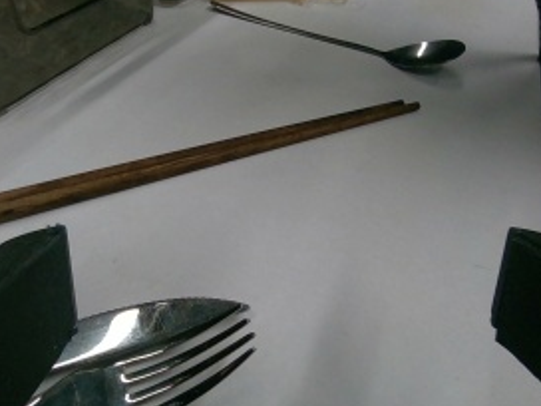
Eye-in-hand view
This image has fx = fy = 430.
From the lens, pixel x=124, y=339 is about 13.8cm away.
Straight-line distance, pixel x=124, y=339 to pixel x=271, y=261: 6.4cm.
In this photo, of pixel x=62, y=345 and pixel x=307, y=371, the more distant one is pixel x=307, y=371.
The range offset of pixel x=44, y=72 beyond pixel x=154, y=251 is 5.6cm.
In the real scene, pixel x=307, y=371 and pixel x=44, y=72 are separated by 20.0cm, point to point.
Relative to the camera, pixel x=146, y=186 sits at a depth of 19.1cm.
The range from the camera to pixel x=271, y=261 is 17.4cm.
